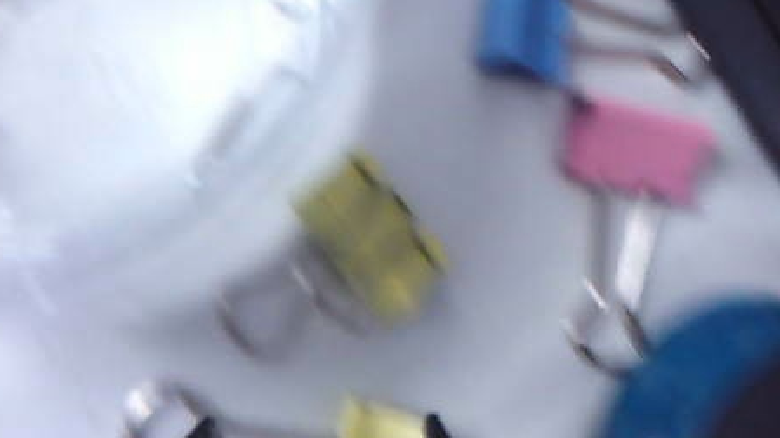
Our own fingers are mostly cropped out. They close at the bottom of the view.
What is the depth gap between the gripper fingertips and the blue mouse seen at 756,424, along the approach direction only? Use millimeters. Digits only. 18
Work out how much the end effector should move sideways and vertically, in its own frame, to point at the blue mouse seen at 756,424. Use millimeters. 62 right / 21 down
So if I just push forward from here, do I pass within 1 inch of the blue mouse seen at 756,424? no
